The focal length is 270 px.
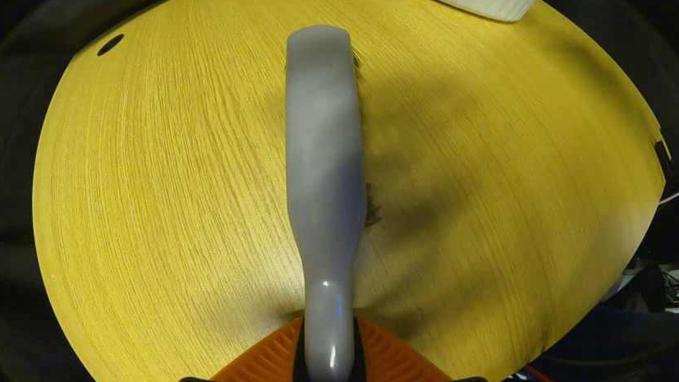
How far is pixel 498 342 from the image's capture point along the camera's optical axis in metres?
0.12

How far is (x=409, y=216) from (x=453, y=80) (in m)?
0.12

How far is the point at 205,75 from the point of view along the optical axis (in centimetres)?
16.1

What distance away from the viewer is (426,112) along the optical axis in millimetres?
155

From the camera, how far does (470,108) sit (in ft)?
0.51

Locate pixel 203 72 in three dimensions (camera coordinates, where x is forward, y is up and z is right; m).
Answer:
(0.161, 0.105, -0.101)

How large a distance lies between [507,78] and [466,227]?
0.15 metres

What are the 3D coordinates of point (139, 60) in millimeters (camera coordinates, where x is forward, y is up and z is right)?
(168, 152, -190)

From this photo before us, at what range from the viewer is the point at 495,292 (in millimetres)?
132

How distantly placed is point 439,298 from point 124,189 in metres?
0.23

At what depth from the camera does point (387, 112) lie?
0.506 ft

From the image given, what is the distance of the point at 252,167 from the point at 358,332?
115mm

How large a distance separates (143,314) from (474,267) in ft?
0.73

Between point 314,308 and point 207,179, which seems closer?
point 314,308

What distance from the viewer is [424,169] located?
0.481ft

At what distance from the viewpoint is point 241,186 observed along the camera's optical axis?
143 mm

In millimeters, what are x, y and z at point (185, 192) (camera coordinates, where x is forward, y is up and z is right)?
(142, 1, -94)

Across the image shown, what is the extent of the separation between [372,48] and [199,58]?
0.14 m

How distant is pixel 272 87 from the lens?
158 mm

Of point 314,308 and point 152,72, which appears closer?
point 314,308
